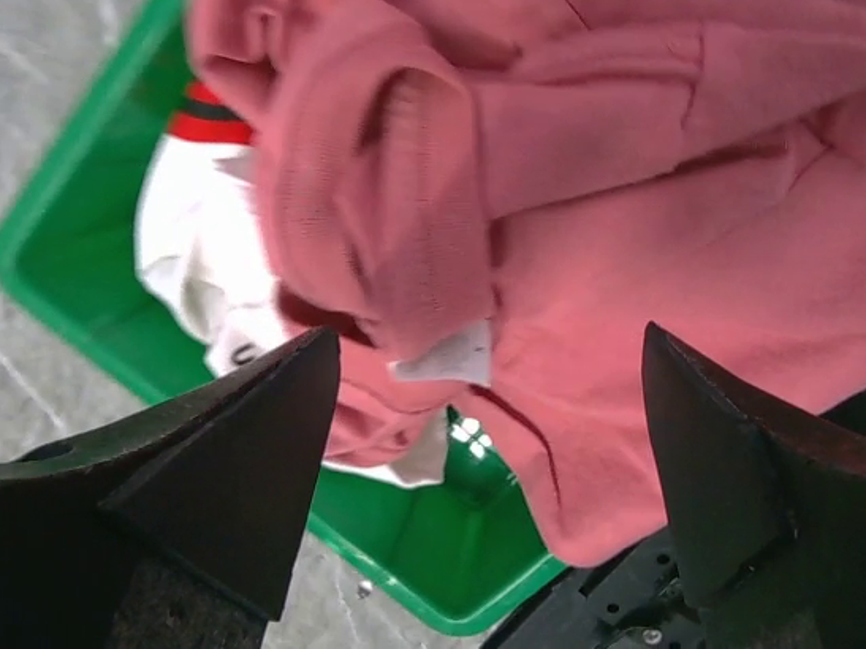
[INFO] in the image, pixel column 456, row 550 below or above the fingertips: Below.
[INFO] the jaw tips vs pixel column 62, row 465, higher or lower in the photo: Higher.
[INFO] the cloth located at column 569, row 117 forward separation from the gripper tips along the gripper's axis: 5.0 cm.
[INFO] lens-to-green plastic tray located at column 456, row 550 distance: 28.5 cm.
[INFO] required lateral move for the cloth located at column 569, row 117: Right.
